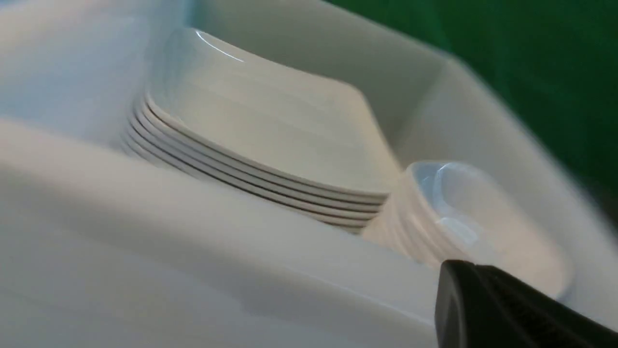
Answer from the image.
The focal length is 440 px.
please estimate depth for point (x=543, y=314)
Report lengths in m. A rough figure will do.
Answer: Approximately 0.09 metres.
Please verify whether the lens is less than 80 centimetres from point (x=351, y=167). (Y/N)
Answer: Y
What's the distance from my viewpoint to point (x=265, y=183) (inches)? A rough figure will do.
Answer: Looks like 12 inches.
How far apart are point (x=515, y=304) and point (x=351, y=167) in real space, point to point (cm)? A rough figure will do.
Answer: About 27 centimetres.
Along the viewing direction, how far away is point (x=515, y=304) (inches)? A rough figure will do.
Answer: 4 inches or so.
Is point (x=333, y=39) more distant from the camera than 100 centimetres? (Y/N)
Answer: N
